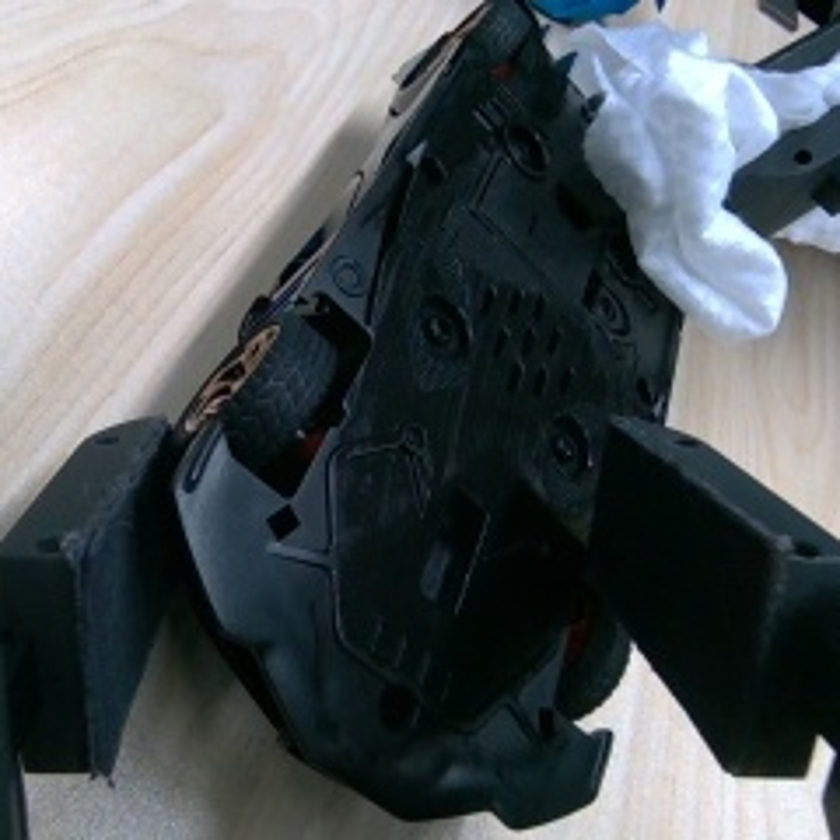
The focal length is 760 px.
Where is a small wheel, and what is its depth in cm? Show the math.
Position in the image: (271, 411)
Opposite edges: (238, 461), (318, 338)
Apparent span = √((318 - 238)² + (461 - 338)²) = 147 px
True span ≈ 1.7 cm
Distance = focal length · true span / apparent span = 760 · 1.7 / 147 = 8.8 cm
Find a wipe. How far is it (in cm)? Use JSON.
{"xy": [698, 113], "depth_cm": 11.7}
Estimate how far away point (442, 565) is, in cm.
8.8
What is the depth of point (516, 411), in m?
0.10
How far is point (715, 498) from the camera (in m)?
0.07
